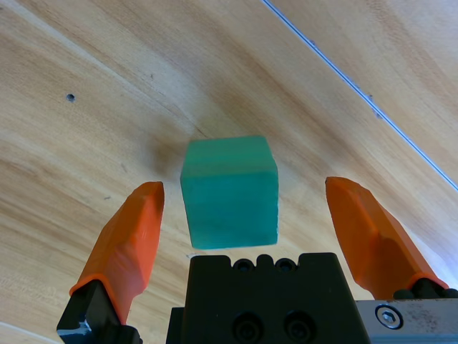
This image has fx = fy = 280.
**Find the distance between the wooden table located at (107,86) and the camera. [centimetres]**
Looks like 13.5 centimetres.

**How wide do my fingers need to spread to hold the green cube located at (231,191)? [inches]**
About 1.5 inches, judging by the image.

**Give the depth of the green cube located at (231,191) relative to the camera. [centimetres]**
It's roughly 11.7 centimetres from the lens.

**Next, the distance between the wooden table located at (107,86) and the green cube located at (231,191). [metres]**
That's roughly 0.079 metres.

